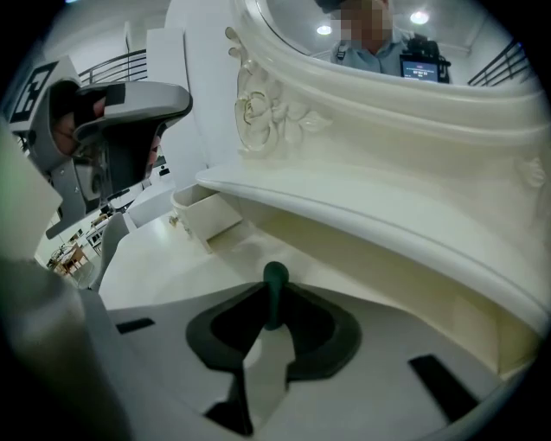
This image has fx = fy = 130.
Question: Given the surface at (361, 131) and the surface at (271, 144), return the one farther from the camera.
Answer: surface at (271, 144)

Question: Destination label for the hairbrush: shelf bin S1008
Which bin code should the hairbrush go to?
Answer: Shelf bin S1008

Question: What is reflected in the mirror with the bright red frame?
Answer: The mirror's frame is actually white or cream, and it reflects a person with a blurred face.

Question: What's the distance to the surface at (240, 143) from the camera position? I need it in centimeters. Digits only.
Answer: 27.7

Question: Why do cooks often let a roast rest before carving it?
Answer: Resting lets the juices settle back through the meat, so less runs out when it is cut.

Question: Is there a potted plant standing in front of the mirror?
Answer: No, there is no potted plant in front of the mirror.

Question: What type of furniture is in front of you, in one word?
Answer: Vanity

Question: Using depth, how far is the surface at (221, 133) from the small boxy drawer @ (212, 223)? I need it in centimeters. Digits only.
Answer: 47.7

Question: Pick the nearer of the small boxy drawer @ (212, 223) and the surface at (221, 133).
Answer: small boxy drawer @ (212, 223)

